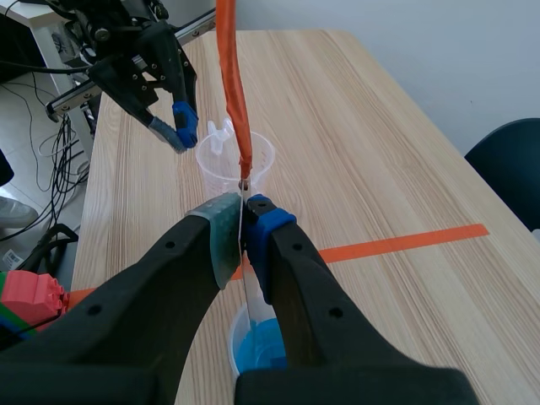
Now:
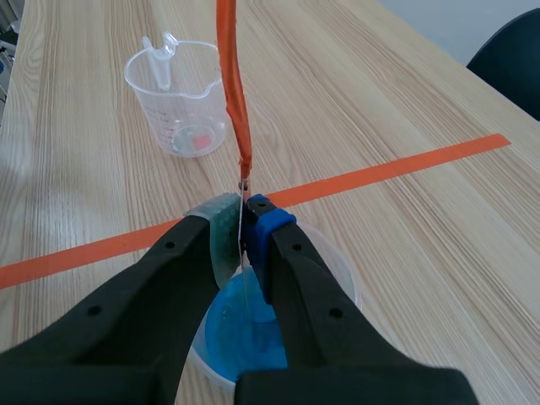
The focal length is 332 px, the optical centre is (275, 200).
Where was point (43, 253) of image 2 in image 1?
hidden
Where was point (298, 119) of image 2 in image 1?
[320, 192]
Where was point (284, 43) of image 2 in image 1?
[316, 119]
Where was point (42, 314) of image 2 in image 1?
hidden
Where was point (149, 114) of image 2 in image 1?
[209, 186]
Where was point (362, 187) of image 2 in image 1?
[363, 258]
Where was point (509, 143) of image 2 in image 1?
[488, 233]
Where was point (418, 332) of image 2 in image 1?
hidden
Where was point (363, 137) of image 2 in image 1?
[370, 214]
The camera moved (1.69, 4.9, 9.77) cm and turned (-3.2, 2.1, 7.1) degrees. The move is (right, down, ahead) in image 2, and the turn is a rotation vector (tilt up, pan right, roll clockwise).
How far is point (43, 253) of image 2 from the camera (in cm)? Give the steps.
Match in image 1: hidden, so can't triangulate
Depth ≈ 27.4 cm
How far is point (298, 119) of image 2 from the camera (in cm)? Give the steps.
Match in image 1: (320, 192)
Lens distortion: small
Corrected for the turn = (320, 192) rotated by (3.2, -2.1, -7.1) degrees = (305, 169)
Parallax in y = 169 − 119 = 50 px
Pixels from centre = 169 − 200 = -31 px
Depth = (focal length × move down − pixels from centre × move ahead) / parallax = (332 × 4.9 − (-31) × 9.77) / 50 = (1626.8 − (-302.87)) / 50 = 1929.67 / 50 = 38.6 cm
